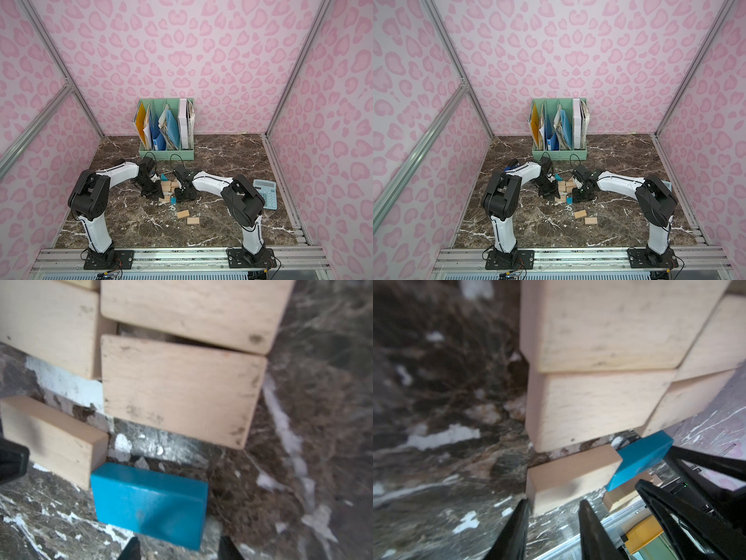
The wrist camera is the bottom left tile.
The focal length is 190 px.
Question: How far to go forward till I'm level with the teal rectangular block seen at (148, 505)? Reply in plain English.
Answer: Moving straight along its axis, the tool tip reaches the level of the teal rectangular block seen at (148, 505) after 0.006 m.

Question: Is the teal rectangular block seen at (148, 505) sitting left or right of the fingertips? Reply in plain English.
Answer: Horizontally, the teal rectangular block seen at (148, 505) is offset from the gripper to the left.

